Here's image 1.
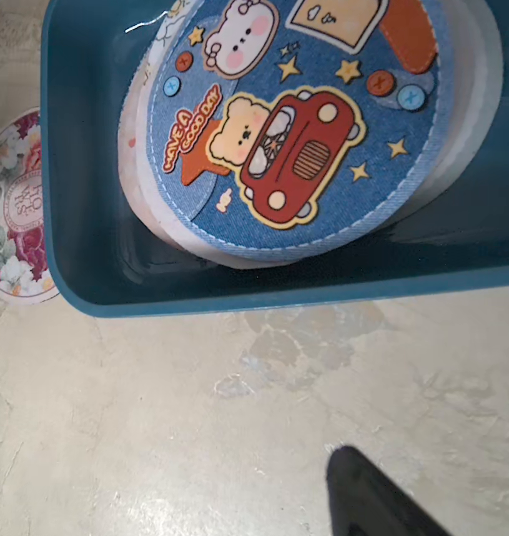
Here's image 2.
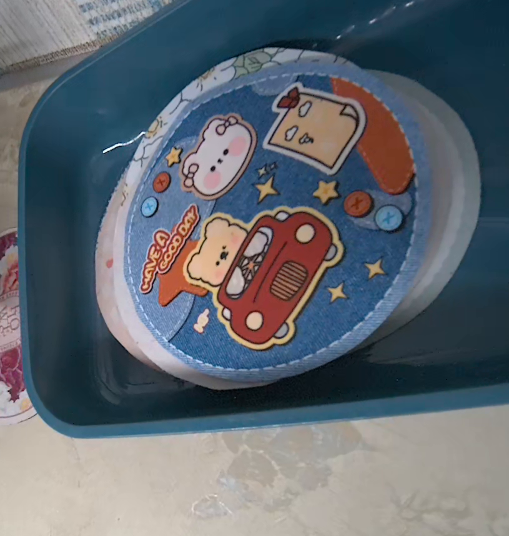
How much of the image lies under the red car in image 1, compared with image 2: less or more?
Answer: more
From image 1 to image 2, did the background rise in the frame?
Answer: no
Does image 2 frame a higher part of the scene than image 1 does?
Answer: yes
